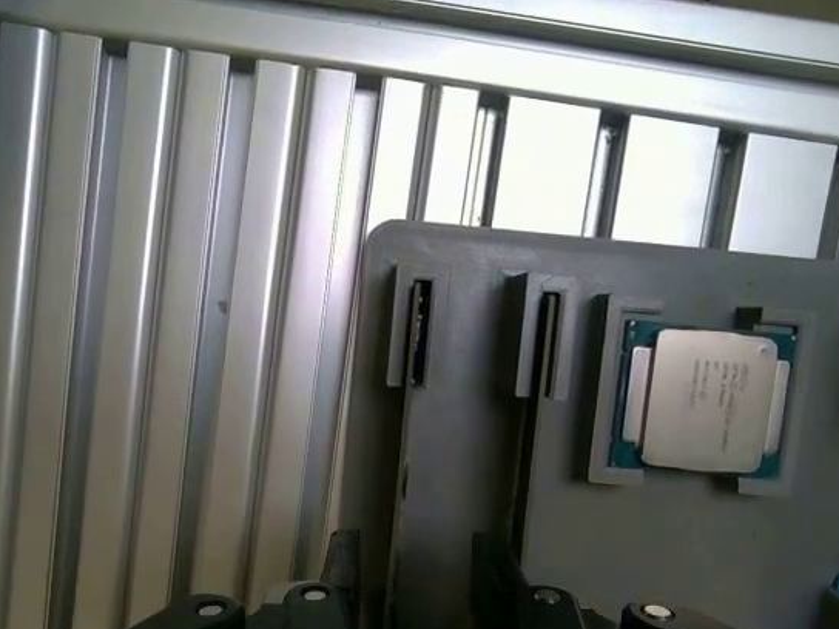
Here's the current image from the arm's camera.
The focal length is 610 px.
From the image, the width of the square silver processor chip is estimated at 4 cm.
